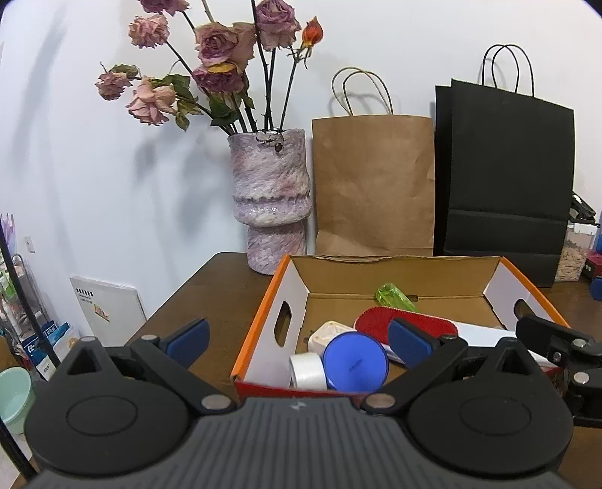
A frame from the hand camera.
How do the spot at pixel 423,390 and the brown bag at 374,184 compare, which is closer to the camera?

The spot at pixel 423,390.

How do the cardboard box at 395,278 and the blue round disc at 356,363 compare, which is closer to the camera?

The blue round disc.

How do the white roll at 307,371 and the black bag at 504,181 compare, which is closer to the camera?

The white roll.

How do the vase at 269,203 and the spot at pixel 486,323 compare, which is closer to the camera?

The spot at pixel 486,323.

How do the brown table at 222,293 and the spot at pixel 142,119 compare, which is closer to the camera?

The spot at pixel 142,119.

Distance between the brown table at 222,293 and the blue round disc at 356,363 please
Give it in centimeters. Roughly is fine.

About 26 cm, straight-line.

